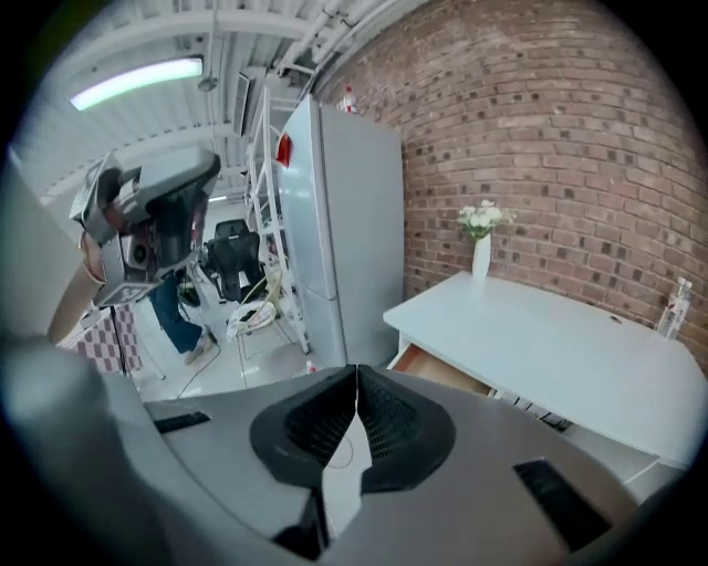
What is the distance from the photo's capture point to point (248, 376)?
3.589 feet

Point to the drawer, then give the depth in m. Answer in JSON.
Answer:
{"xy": [443, 369], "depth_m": 0.504}

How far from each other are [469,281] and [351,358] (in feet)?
2.44

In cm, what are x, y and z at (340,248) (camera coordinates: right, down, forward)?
(-7.0, -15.7, 70.0)

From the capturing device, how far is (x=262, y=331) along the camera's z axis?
66.27 inches

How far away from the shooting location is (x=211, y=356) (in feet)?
4.15

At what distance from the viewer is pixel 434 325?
1.357 feet

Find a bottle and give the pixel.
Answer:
[673, 307]

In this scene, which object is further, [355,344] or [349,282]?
[355,344]

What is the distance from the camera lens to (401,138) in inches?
31.56

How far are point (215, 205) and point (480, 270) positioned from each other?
5.97 m

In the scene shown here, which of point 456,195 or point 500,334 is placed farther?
point 456,195

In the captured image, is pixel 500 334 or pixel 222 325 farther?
pixel 222 325

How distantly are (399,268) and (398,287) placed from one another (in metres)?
0.13

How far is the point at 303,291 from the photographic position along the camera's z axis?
3.213 feet

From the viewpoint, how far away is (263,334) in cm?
162.9

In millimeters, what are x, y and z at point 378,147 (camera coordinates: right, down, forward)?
(108, -673, 679)

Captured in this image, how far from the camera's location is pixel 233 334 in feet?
2.81

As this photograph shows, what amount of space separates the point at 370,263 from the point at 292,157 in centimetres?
62.6

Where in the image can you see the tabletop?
(553,343)
